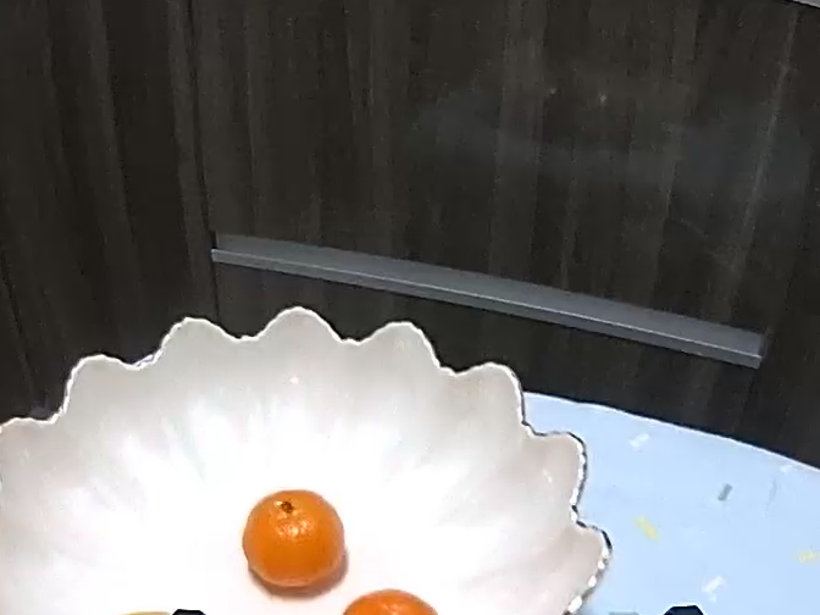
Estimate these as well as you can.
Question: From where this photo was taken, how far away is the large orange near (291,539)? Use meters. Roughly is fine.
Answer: 0.33 meters

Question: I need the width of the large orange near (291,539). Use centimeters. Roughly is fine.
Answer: 5 centimeters

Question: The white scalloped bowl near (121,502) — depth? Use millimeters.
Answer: 366 millimeters

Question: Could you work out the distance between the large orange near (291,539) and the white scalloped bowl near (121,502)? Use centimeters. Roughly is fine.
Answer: 11 centimeters

